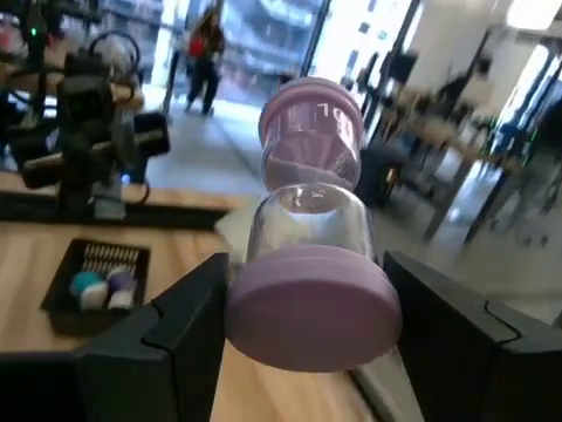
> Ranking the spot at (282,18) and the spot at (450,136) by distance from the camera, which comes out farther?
The spot at (282,18)
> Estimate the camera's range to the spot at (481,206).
About 11.4 ft
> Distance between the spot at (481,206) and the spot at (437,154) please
About 2.1 ft
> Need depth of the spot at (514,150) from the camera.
About 11.5 ft
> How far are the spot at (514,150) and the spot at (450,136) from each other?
About 2.6 ft
